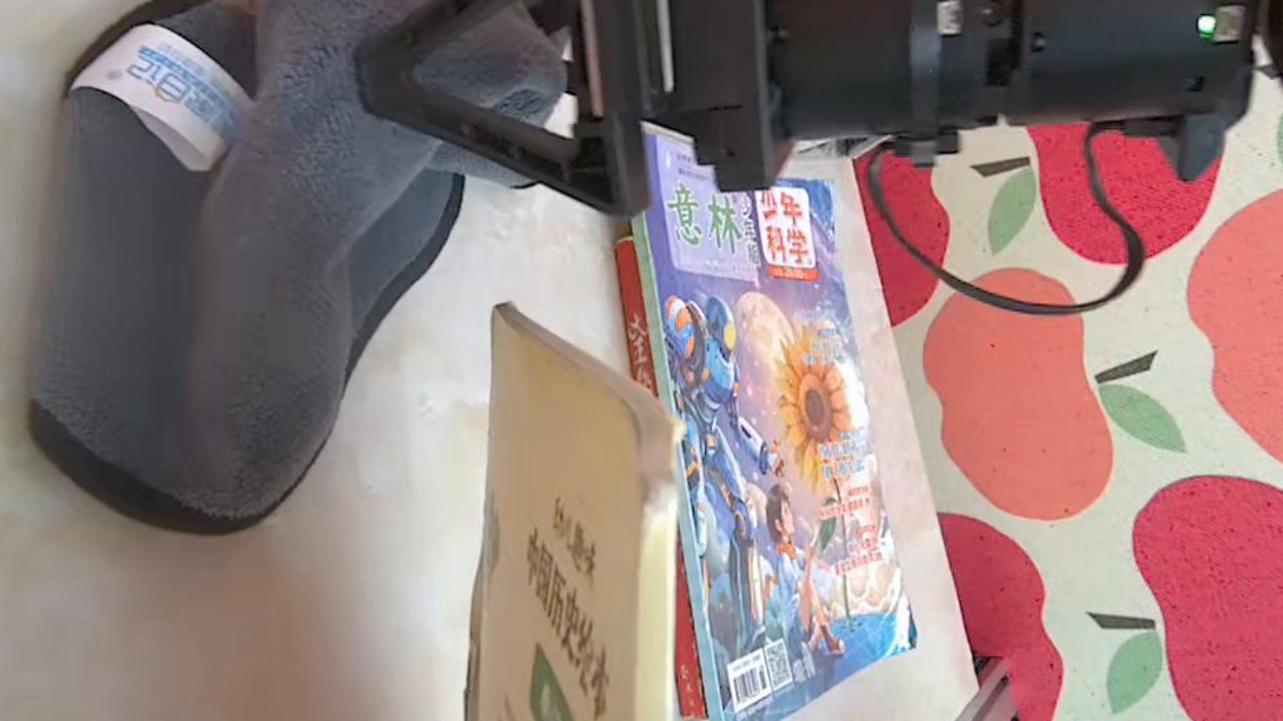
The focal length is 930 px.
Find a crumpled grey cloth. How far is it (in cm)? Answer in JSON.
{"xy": [229, 277], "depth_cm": 25.8}
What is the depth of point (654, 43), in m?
0.192
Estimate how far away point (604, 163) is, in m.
0.213
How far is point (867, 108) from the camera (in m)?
0.200
